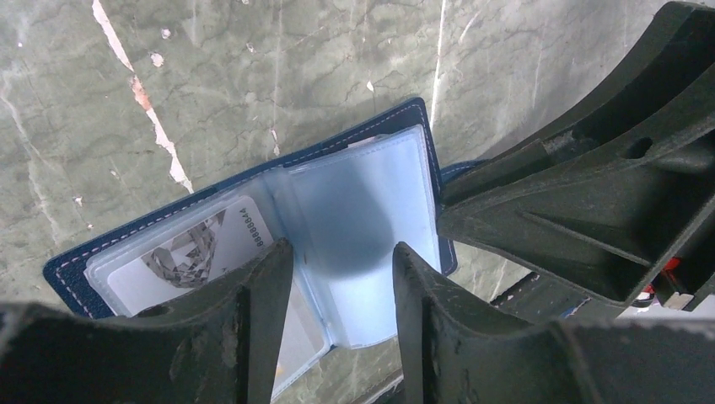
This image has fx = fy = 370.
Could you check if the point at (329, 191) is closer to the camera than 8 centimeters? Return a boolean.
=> False
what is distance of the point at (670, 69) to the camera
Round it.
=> Approx. 0.14 meters.
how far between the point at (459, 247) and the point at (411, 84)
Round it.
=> Approx. 0.10 meters.
